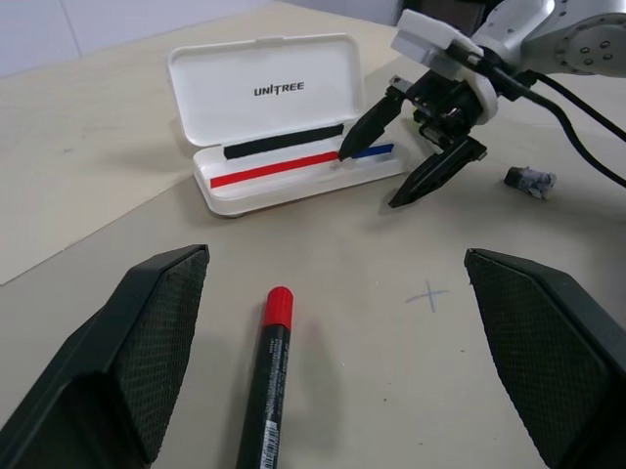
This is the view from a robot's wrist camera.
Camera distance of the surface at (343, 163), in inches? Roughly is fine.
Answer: 13 inches
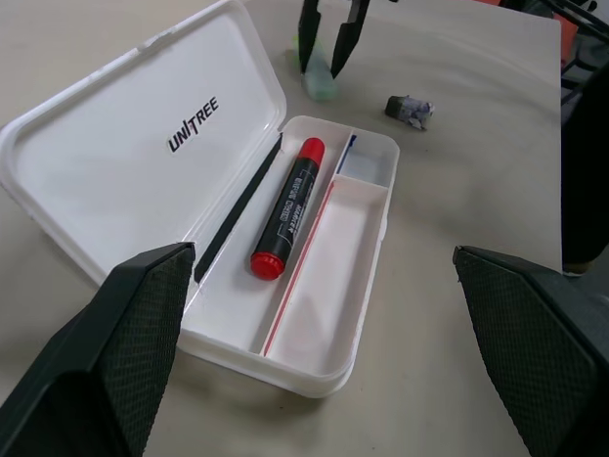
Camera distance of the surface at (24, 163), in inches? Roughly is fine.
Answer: 5 inches
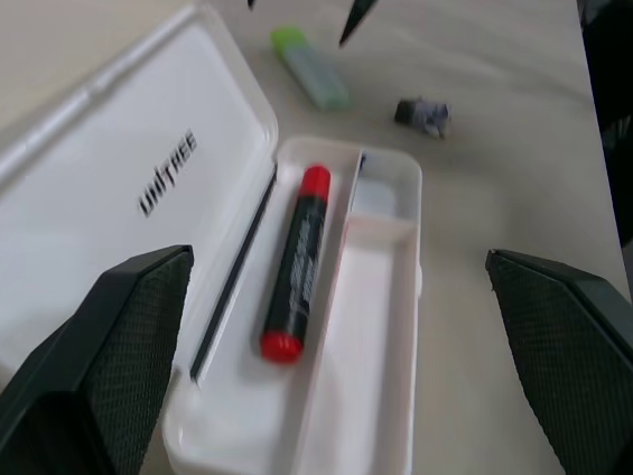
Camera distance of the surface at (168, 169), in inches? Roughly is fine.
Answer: 7 inches
